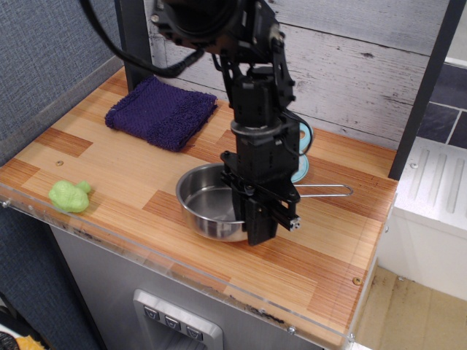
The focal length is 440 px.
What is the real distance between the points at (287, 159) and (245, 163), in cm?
3.6
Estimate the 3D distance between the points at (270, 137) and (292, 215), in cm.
6.3
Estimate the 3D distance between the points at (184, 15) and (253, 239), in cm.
19.9
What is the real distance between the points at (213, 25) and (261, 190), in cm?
15.7
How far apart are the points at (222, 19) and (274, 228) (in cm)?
20.0
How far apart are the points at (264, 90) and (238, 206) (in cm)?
10.9
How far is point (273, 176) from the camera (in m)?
0.362
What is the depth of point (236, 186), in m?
0.382
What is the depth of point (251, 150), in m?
0.345
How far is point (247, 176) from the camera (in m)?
0.361
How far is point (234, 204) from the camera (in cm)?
38.9
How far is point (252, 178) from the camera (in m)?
0.355
